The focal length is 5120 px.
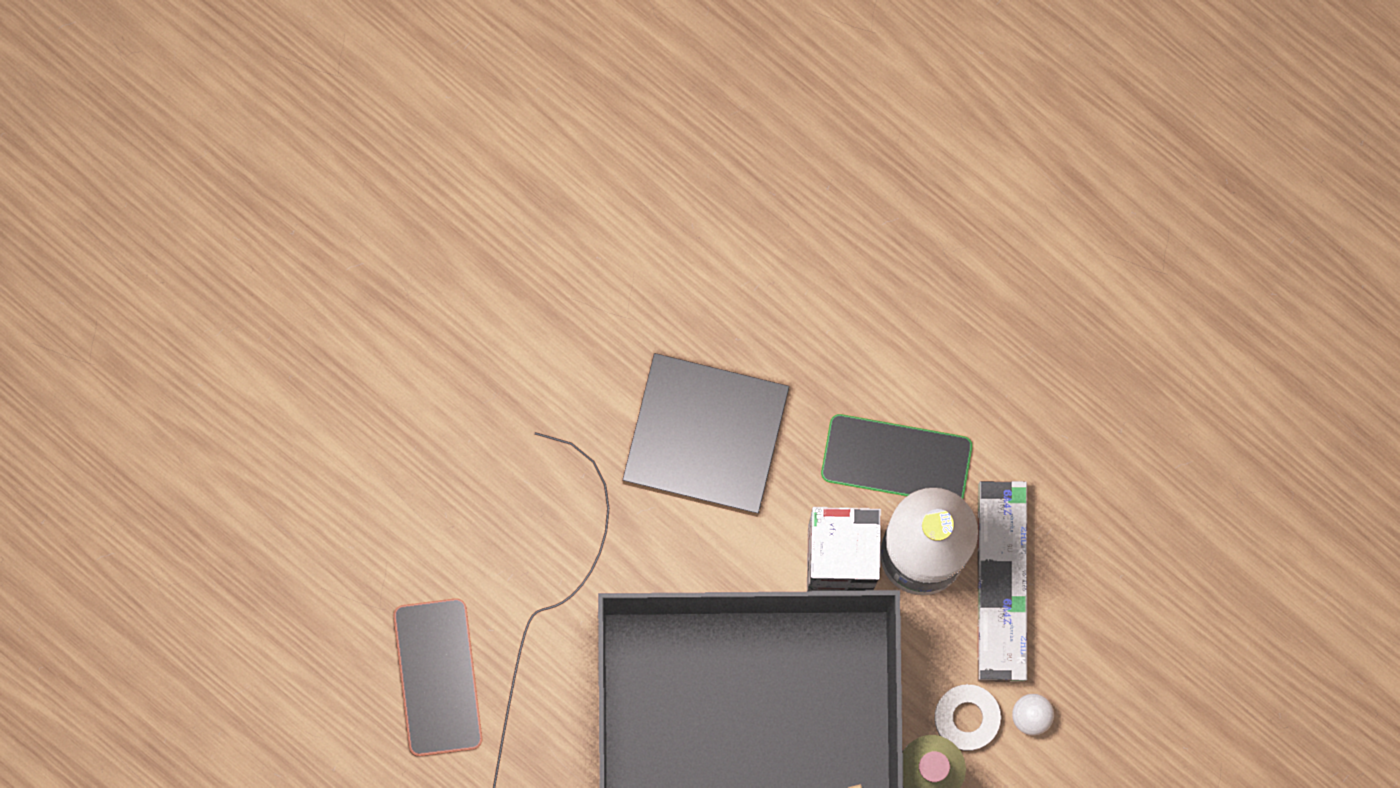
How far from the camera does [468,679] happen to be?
5293mm

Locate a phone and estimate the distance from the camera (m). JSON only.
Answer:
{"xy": [894, 457], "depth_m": 5.323}

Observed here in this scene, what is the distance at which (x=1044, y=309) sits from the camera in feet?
17.557

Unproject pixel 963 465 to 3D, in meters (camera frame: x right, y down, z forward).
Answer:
(0.274, 0.074, 5.323)

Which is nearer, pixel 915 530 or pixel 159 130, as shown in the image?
pixel 915 530

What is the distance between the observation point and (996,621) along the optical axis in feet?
17.307

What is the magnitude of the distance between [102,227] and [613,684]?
0.717 meters

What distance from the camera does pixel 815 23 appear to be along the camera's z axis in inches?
212.08

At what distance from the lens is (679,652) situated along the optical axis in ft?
17.397

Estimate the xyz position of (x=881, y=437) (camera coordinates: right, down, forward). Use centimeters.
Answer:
(18.9, 4.5, 532.6)

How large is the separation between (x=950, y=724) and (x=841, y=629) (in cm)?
15.0

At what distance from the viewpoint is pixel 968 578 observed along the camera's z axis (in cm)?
531.7

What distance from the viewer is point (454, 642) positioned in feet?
17.380

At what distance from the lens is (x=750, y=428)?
5293 mm

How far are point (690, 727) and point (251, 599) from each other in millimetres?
474

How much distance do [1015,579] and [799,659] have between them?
9.38 inches
